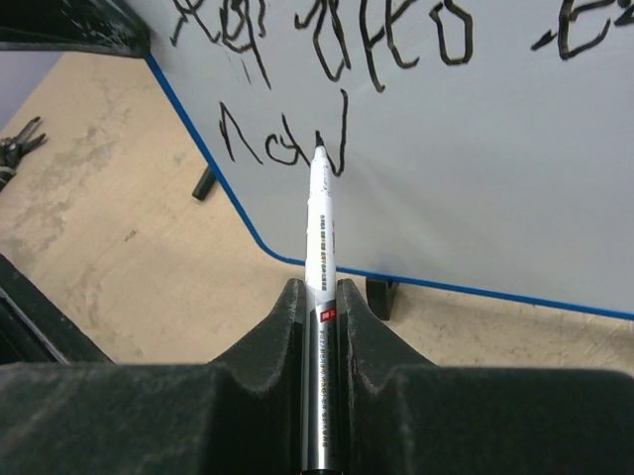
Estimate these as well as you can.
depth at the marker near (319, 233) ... 15.1 cm.
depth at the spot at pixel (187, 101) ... 21.4 cm.
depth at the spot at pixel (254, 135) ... 21.4 cm.
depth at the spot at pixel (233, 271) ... 34.0 cm.
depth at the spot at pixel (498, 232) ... 19.9 cm.
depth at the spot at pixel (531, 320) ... 24.4 cm.
